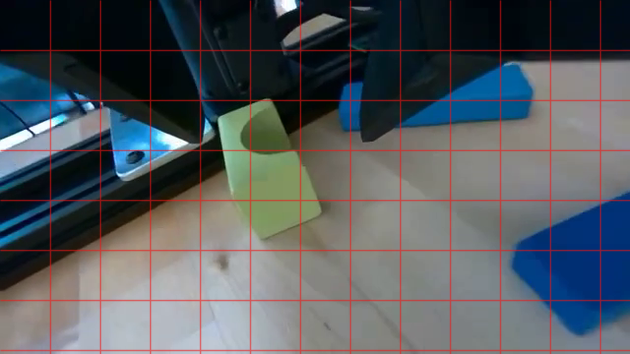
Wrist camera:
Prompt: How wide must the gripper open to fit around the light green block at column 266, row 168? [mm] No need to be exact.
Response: 27mm

